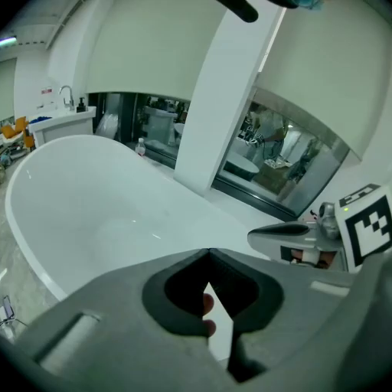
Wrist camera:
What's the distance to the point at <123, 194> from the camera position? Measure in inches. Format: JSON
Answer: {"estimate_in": 27}
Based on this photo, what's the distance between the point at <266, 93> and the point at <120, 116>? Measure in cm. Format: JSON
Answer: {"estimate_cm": 112}
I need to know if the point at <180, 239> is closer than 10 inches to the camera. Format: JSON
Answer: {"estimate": false}
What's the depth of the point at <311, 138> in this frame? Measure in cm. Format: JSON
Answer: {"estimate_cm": 46}
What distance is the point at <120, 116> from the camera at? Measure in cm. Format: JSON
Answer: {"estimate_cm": 83}
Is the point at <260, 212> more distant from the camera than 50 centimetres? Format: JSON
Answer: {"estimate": true}
